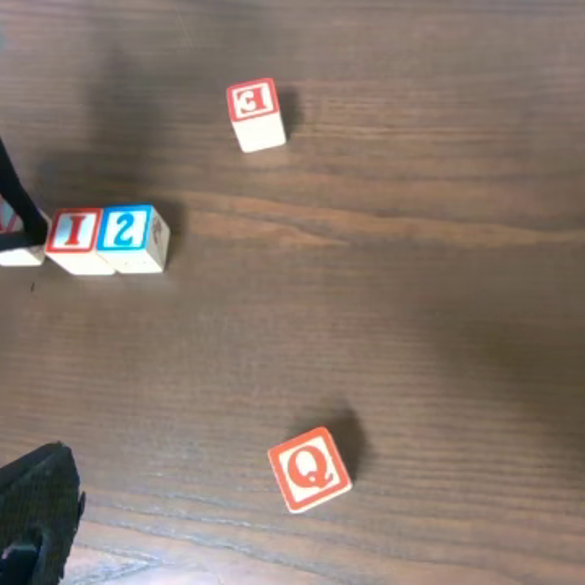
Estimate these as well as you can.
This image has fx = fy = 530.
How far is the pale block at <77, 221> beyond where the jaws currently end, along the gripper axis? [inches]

Estimated 8.6 inches.

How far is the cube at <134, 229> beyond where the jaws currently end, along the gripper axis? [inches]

Estimated 8.4 inches.

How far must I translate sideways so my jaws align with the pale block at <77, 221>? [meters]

Something like 0.145 meters left.

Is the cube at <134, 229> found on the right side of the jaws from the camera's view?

Nope

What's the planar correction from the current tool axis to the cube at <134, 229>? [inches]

Move 4.3 inches left and 0.8 inches down.

